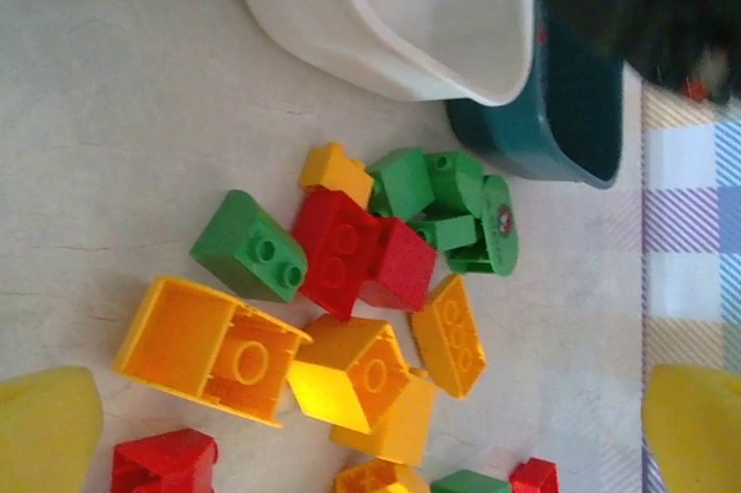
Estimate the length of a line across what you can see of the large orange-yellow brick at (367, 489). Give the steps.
Physical size ~ 4.5 cm
Endpoints: (335, 489), (428, 489)
Apparent size = 428 - 335 = 93 px
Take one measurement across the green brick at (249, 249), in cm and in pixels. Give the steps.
Physical size ~ 4.3 cm
Endpoints: (211, 219), (297, 289)
Apparent size = sqrt((297 - 211)**2 + (289 - 219)**2) = 111 px
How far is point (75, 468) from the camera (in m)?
0.086
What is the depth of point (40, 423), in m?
0.077
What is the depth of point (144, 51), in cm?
19.4
